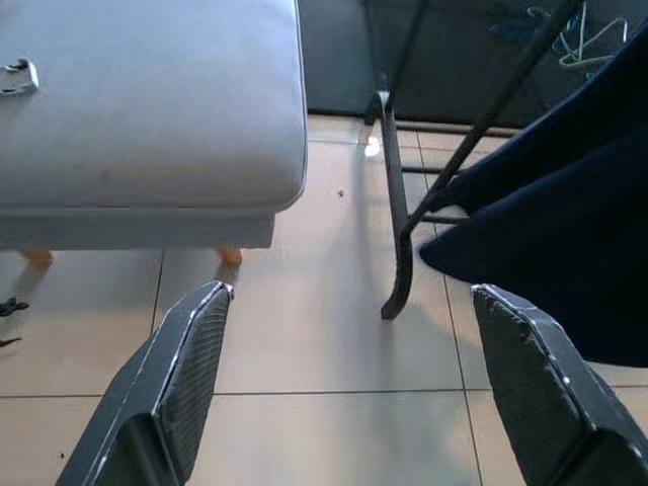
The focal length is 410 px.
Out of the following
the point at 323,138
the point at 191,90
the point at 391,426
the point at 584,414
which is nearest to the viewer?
the point at 584,414

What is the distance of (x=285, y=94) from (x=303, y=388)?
0.470 meters

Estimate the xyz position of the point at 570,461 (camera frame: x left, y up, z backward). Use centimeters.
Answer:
(-4.1, -3.7, -7.0)

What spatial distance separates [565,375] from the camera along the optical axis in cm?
7.1

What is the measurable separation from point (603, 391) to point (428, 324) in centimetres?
73.8

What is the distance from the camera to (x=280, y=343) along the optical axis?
732 millimetres

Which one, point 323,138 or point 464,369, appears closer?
point 464,369

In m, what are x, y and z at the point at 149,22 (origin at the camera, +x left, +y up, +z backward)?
(0.225, 0.276, -0.517)

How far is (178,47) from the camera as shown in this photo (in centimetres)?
50.2

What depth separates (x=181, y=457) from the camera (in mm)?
75

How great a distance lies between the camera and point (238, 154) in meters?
0.459

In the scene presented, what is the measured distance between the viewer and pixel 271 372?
2.318 feet

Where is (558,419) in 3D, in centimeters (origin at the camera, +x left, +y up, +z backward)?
(-4.0, -3.1, -7.1)

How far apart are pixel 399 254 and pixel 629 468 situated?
659 mm

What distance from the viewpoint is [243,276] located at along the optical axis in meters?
0.783

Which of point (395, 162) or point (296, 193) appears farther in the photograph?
point (395, 162)

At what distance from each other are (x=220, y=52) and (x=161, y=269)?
1.395 ft

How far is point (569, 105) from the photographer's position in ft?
1.295

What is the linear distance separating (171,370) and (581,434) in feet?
0.226

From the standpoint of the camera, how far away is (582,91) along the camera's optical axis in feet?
1.246

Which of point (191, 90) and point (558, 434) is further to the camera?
point (191, 90)

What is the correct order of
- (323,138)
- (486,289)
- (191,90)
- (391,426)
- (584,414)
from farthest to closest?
(323,138) → (391,426) → (191,90) → (486,289) → (584,414)

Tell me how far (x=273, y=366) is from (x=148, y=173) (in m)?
0.404
